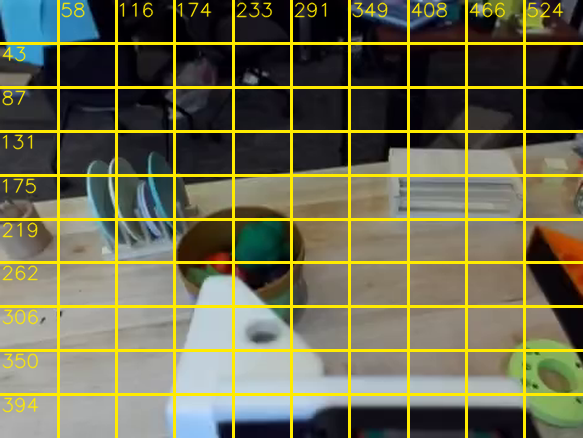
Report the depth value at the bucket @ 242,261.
500 mm

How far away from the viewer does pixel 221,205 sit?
701 mm

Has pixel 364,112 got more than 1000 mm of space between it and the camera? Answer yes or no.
Yes

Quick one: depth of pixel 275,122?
2650 mm

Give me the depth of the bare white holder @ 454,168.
643 mm

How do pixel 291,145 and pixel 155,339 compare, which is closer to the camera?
Pixel 155,339

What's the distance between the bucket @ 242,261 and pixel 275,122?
2238 mm

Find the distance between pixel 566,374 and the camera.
434 mm

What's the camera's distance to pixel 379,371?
468 mm

